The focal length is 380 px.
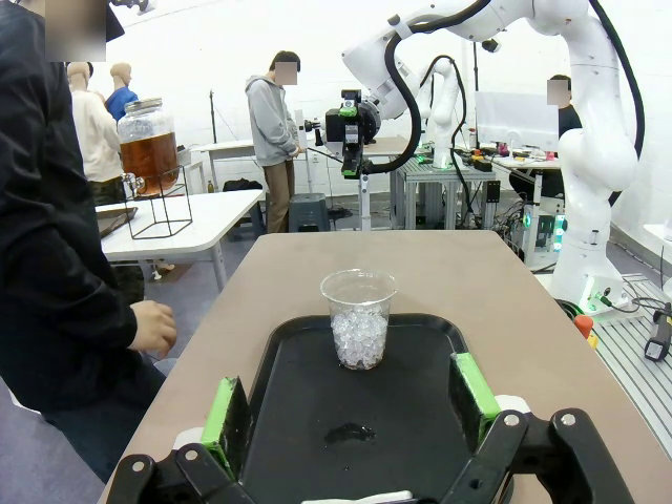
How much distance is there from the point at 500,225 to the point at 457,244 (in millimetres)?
2115

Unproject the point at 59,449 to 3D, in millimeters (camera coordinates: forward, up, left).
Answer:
(1150, -756, 1206)

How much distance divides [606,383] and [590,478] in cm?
44.9

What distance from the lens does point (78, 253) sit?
1.399 feet

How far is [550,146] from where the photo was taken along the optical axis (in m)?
2.10

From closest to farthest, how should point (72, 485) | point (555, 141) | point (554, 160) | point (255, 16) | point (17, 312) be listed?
point (17, 312)
point (72, 485)
point (555, 141)
point (554, 160)
point (255, 16)

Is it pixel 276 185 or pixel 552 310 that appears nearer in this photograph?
pixel 552 310

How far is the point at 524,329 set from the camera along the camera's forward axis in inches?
20.79

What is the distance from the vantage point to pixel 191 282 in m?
2.70

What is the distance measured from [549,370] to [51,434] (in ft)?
6.08

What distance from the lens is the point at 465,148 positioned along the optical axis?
2.76 m

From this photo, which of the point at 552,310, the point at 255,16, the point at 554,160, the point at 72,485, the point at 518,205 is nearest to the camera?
the point at 552,310

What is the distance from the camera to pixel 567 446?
8.4cm

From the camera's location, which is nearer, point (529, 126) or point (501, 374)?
point (501, 374)

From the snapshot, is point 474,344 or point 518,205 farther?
point 518,205

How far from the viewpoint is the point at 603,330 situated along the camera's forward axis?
0.69 meters

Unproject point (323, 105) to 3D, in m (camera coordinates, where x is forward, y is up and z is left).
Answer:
(3.716, 1.740, 0.211)

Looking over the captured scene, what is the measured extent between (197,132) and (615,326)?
4199 millimetres

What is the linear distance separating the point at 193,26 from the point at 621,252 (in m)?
4.89

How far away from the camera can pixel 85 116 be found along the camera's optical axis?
1.71m

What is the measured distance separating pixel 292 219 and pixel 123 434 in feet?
7.50

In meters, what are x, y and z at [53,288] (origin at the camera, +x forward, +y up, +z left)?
(0.361, -0.020, 0.350)

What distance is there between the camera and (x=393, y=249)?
2.671 feet
